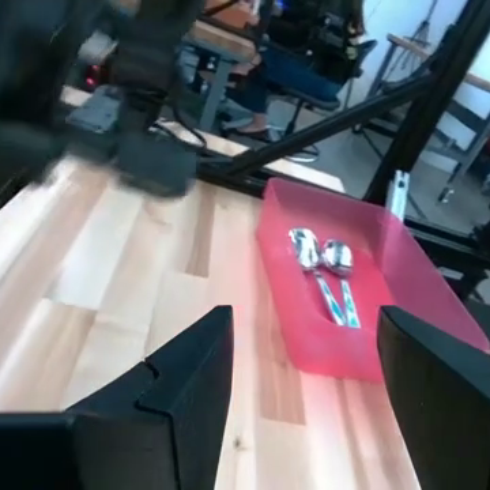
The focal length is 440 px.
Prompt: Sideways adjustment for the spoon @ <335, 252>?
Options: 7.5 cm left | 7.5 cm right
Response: 7.5 cm right

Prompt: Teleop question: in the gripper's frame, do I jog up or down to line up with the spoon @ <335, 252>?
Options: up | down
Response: down

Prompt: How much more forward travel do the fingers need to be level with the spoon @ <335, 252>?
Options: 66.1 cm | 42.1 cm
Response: 42.1 cm

